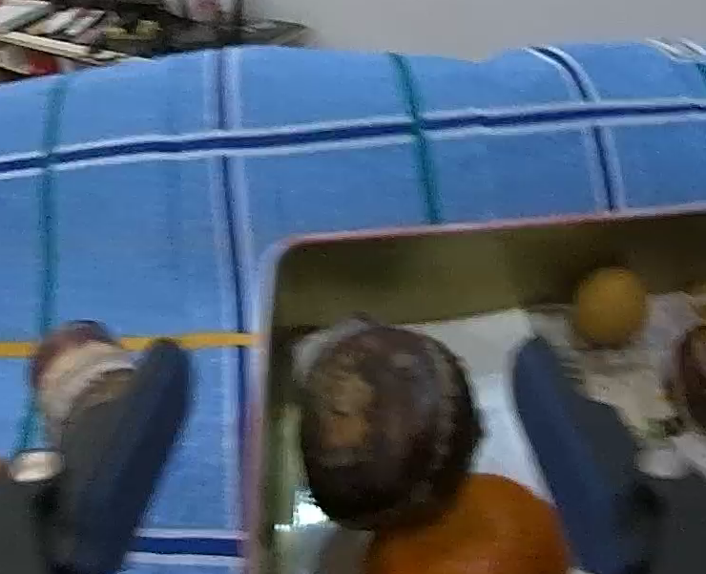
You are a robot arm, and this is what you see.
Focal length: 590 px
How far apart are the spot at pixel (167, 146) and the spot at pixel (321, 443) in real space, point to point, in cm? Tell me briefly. It comes to 15.3 cm.
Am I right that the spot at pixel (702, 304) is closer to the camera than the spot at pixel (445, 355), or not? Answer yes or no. No
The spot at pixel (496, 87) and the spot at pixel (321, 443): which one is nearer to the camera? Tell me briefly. The spot at pixel (321, 443), I think.
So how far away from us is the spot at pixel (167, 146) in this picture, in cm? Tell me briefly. 22.3 cm from the camera.
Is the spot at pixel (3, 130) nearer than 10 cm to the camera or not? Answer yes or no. No
